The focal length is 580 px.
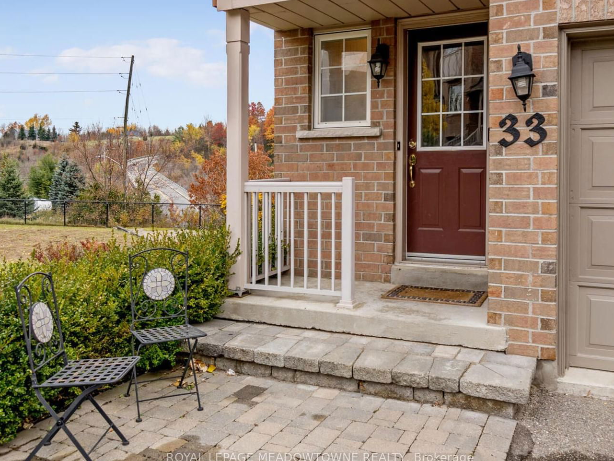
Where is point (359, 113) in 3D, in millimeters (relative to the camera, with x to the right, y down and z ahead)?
(510, -1139, 5601)

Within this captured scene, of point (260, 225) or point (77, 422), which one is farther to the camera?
point (260, 225)

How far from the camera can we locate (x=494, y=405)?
3294 mm

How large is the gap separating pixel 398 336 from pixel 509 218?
112cm

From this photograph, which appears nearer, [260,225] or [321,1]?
[321,1]

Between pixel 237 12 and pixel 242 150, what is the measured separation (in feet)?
3.70

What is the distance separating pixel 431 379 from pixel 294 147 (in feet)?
10.1

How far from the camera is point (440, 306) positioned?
4455mm

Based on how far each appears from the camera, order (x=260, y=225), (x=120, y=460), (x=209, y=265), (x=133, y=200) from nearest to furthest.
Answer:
(x=120, y=460) → (x=209, y=265) → (x=260, y=225) → (x=133, y=200)

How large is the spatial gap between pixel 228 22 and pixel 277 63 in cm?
106

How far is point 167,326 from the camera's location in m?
3.92

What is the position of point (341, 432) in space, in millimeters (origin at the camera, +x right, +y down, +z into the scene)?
(189, 1085, 3100)

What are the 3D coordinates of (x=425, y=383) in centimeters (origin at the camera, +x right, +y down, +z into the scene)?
(71, 91, 344)

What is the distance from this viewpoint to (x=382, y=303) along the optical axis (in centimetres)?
460

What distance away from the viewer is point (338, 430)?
3126 mm

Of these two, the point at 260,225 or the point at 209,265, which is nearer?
the point at 209,265

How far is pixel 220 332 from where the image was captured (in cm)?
438

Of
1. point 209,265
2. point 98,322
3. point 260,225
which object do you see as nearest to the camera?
point 98,322

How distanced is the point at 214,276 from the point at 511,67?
8.72ft

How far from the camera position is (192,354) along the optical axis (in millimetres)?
3936

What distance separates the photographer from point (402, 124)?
536cm

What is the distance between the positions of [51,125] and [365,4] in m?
20.3

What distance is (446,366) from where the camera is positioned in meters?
3.56
